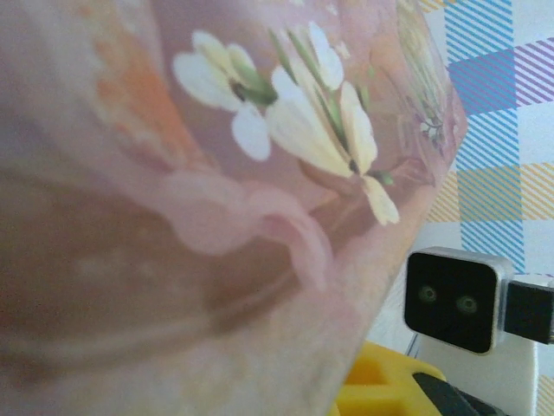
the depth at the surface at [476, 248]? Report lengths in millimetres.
578
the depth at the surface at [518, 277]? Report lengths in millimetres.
157
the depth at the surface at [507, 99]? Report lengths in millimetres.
518
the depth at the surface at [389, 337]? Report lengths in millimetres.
465
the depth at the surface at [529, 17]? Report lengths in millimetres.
488
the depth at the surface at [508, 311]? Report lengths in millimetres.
150
